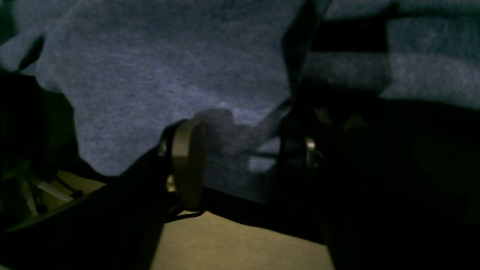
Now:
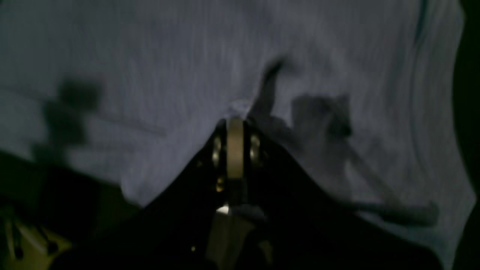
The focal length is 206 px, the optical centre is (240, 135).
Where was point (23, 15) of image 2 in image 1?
out of view
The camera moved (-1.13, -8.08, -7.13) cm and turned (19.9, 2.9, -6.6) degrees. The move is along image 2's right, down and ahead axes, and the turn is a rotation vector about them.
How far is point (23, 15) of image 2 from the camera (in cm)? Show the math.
In image 1: out of view, so can't triangulate
Estimated depth ≈ 26.5 cm
